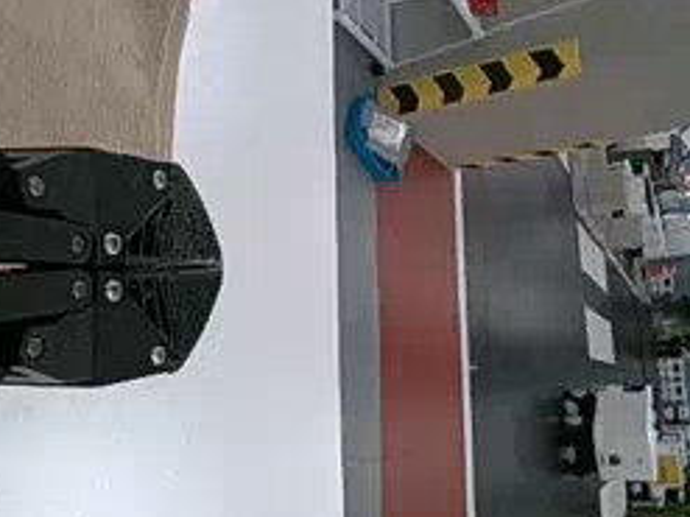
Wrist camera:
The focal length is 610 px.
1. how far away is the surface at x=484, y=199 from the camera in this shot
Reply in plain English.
In this image, the depth of the surface at x=484, y=199 is roughly 361 cm.
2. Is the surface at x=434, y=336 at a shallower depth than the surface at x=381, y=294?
No.
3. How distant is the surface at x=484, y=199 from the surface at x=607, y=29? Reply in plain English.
Between the surface at x=607, y=29 and the surface at x=484, y=199, the distance is 167 cm.
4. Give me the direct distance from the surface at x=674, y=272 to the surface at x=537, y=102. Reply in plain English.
The 3D distance between the surface at x=674, y=272 and the surface at x=537, y=102 comes to 1345 cm.
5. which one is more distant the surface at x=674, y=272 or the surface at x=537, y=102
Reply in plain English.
In terms of distance to the camera, between the surface at x=674, y=272 and the surface at x=537, y=102 the larger belongs to the surface at x=674, y=272.
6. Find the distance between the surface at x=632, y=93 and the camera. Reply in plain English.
From where the picture was taken, the surface at x=632, y=93 is about 225 cm away.
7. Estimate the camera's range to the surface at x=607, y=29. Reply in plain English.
Relative to the camera, the surface at x=607, y=29 sits at a depth of 200 cm.
